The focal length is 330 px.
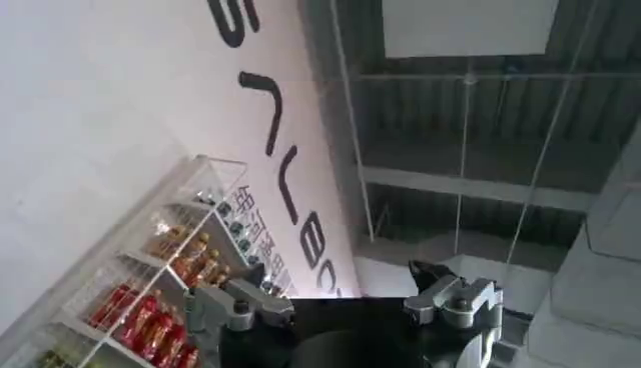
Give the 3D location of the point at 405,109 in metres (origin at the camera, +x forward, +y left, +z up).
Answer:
(2.489, -0.605, 0.608)

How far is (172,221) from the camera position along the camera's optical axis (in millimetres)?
1044

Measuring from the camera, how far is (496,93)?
2.09 metres

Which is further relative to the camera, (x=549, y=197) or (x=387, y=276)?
(x=387, y=276)

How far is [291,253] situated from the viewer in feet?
6.17

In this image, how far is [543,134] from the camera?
214.2cm

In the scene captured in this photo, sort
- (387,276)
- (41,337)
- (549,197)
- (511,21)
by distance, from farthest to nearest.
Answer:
(387,276)
(549,197)
(511,21)
(41,337)

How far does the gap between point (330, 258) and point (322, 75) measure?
4.034 feet

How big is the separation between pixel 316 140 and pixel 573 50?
1.46 metres

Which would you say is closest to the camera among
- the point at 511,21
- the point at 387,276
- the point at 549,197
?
the point at 511,21

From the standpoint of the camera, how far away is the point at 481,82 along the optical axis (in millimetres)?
2084

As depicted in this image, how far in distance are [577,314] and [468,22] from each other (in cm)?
197.2

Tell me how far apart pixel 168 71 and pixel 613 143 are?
7.944 ft

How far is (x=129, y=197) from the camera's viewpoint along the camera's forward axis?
3.201 feet

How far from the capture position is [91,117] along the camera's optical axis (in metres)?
0.86

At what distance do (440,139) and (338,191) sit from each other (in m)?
0.88

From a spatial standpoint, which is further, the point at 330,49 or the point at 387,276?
the point at 387,276

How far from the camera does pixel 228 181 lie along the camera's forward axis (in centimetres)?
134.5

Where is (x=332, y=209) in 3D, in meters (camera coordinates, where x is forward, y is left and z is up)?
(2.311, -0.052, -0.132)

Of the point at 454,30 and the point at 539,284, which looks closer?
the point at 454,30

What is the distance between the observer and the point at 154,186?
3.430 ft

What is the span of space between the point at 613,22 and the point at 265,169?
182.0 cm

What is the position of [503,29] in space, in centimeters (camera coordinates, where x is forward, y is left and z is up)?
(143.4, -78.1, 70.3)
